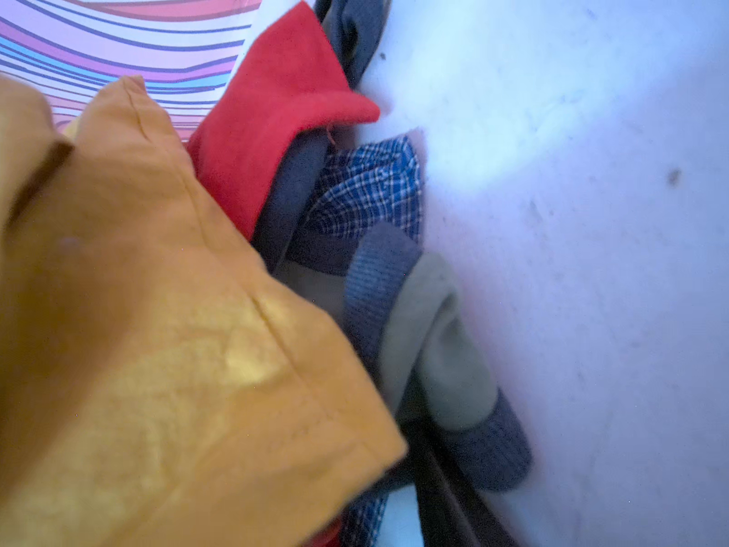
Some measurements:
Of the two, the spot at [272, 108] and the spot at [386, 77], the one nearest the camera is the spot at [272, 108].
The camera is separated from the spot at [247, 68] by 12.0 centimetres.
The camera depth at the spot at [621, 513] is 6.8 centimetres.
